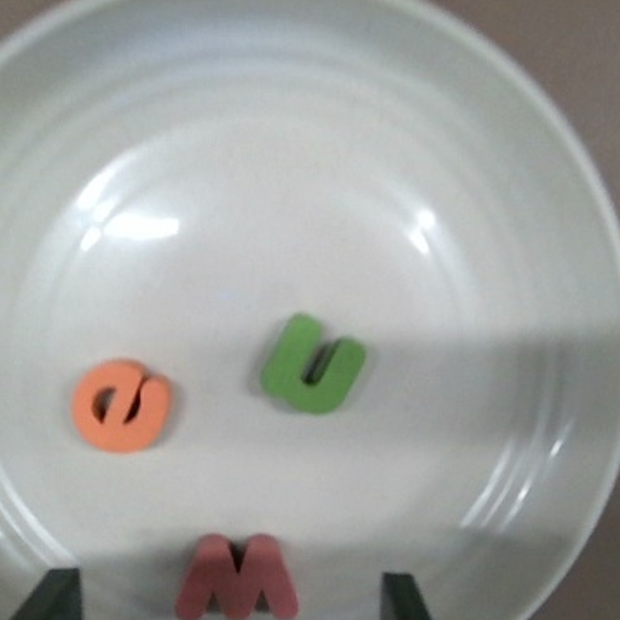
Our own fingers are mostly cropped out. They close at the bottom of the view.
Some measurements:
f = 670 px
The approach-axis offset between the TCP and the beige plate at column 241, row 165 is 0.030 m.
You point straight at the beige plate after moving 0.001 m to the right and 0.109 m up.
